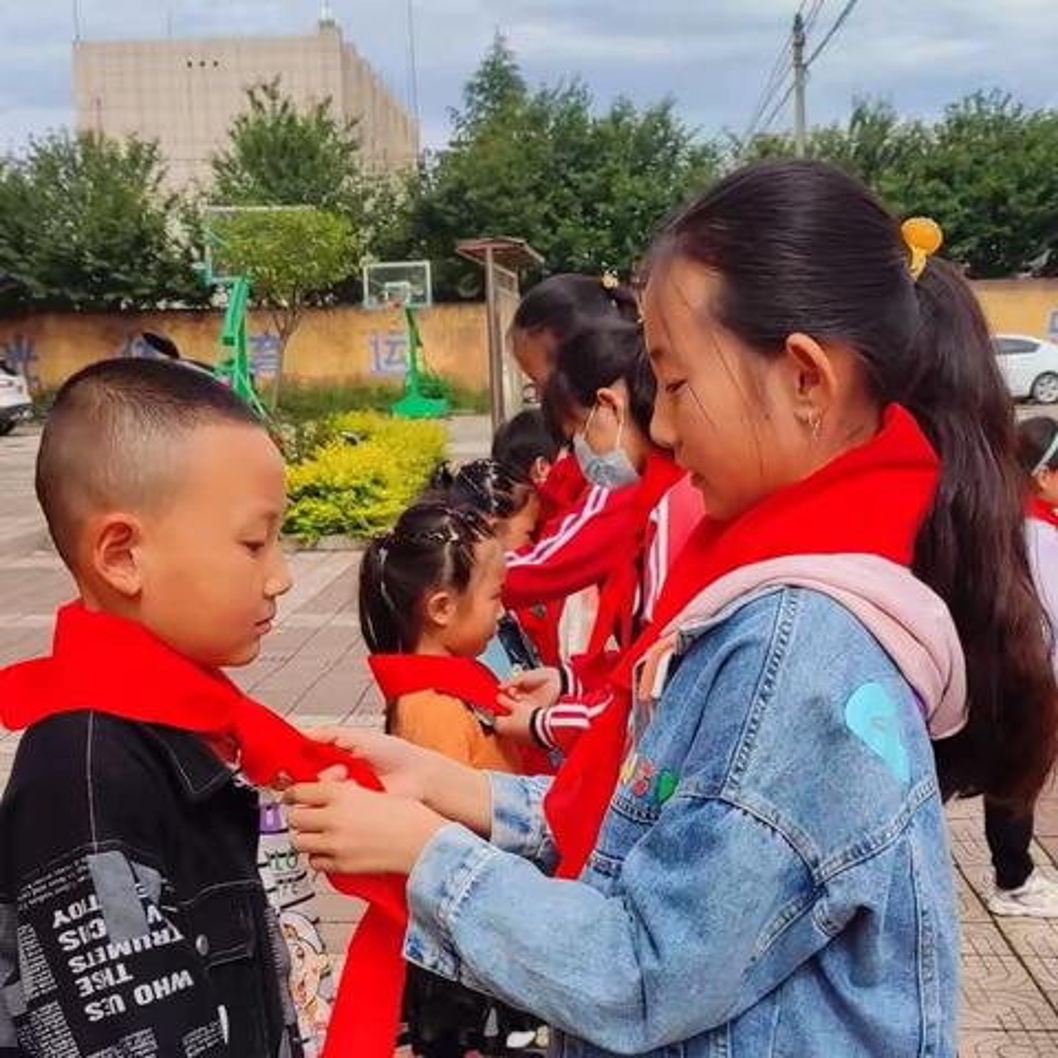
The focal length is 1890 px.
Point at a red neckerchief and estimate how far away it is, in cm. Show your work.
Position in the image: (761, 534)
Edges: (545, 807), (915, 424)
Size in the image = sqrt((915 - 545)^2 + (807 - 424)^2) = 533 px
Real size: about 34.5 cm
Distance = focal length * real size / size in the image = 1890 * 34.5 / 533 = 122.3 cm
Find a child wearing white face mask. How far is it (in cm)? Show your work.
Position in the image: (618, 461)
Edges: (605, 329), (605, 677)
Size in the image = 677 - 329 = 348 px
Real size: about 38.8 cm
Distance = focal length * real size / size in the image = 1890 * 38.8 / 348 = 210.7 cm
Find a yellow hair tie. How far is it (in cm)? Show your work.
Position in the image: (920, 241)
Edges: (918, 281), (922, 217)
Size in the image = sqrt((922 - 918)^2 + (281 - 217)^2) = 64 px
Real size: about 4.6 cm
Distance = focal length * real size / size in the image = 1890 * 4.6 / 64 = 135.8 cm
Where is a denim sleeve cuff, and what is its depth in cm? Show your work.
Position in the image: (441, 895)
Edges: (424, 968), (461, 827)
Size in the image = sqrt((461 - 424)^2 + (968 - 827)^2) = 146 px
Real size: about 9.5 cm
Distance = focal length * real size / size in the image = 1890 * 9.5 / 146 = 123.0 cm
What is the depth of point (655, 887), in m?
1.170
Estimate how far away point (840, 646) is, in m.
1.176
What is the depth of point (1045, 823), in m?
2.939
